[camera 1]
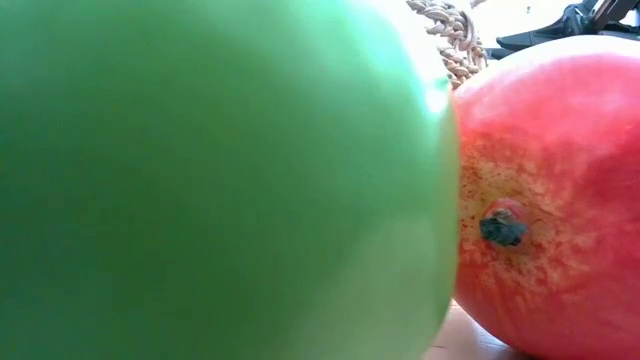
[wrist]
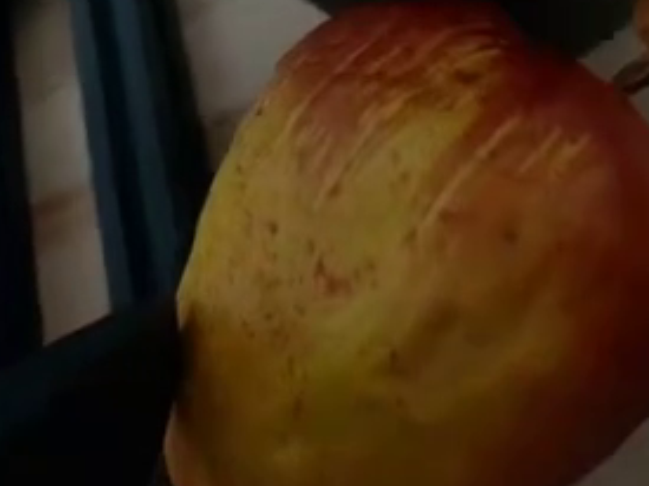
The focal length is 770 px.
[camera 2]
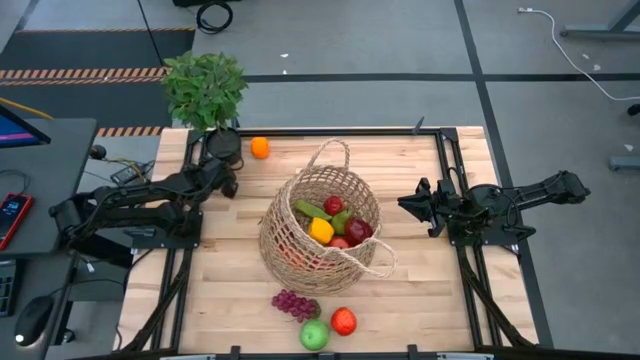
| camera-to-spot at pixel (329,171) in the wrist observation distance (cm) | 9.5 |
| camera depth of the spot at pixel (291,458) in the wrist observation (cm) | 9.2 |
